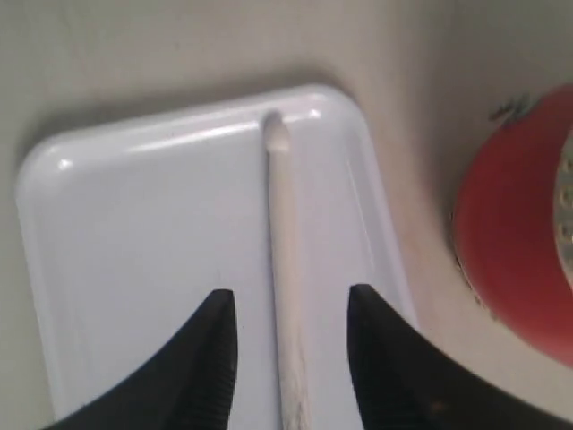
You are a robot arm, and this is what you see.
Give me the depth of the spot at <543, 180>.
That's 16.4 centimetres.
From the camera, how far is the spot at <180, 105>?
25.0 centimetres from the camera.
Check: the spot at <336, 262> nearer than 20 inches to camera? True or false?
True
